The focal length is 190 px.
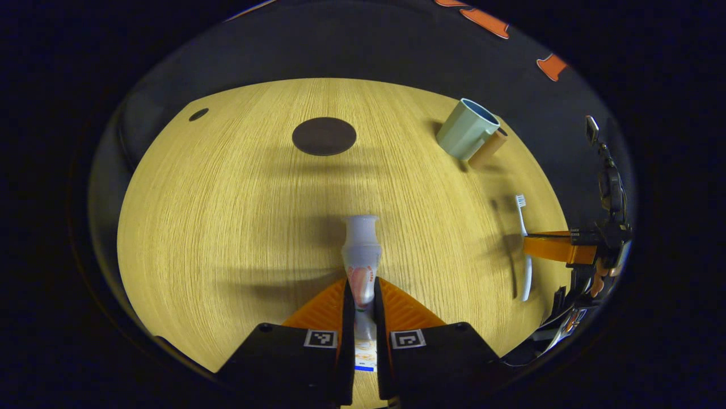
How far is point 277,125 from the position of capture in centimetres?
24.7

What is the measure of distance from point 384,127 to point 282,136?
16.7 cm

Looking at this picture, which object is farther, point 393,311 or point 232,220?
point 232,220

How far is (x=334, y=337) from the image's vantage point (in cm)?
6.3

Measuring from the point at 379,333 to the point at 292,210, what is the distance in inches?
6.39

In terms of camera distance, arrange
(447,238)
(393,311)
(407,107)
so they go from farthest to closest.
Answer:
(407,107) → (447,238) → (393,311)

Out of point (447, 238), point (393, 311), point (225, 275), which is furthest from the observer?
point (447, 238)

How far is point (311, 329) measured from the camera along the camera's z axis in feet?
0.220

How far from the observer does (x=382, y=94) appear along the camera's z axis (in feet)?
1.117

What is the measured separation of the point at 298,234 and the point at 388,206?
109mm

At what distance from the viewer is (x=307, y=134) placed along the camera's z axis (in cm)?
24.2

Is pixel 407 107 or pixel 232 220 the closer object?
pixel 232 220

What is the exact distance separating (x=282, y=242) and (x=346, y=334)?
131 millimetres

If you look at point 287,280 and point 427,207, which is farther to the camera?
point 427,207

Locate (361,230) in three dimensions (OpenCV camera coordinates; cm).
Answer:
(-0.1, 1.9, 13.3)

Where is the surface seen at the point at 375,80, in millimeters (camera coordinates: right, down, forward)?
(35, -410, 392)

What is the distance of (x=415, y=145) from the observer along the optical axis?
273mm

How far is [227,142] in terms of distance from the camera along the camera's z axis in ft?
0.714

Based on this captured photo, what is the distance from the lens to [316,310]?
9.3cm

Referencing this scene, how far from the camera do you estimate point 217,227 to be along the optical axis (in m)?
0.161

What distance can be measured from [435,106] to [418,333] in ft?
1.581

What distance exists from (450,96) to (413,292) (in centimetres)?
61.3

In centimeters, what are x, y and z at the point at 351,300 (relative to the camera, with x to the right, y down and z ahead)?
(-0.8, 7.1, 10.9)
